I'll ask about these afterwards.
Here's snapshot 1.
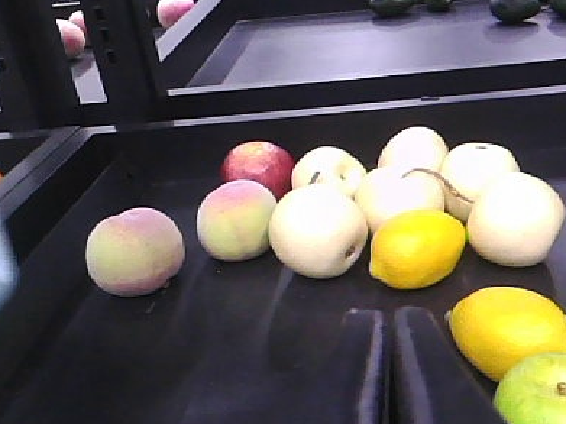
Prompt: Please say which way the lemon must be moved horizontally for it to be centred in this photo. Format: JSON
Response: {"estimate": "left"}

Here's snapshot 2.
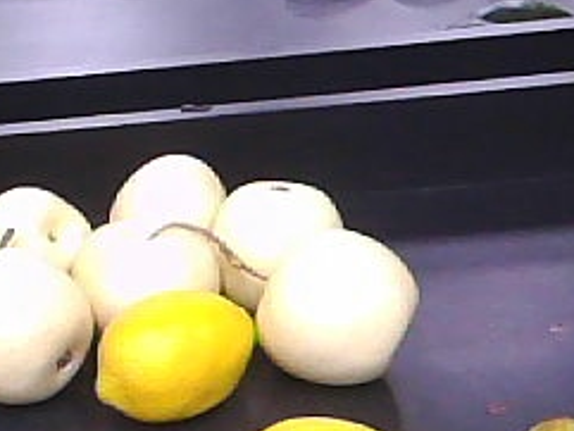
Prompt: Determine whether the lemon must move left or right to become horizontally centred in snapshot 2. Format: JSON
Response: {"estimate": "right"}

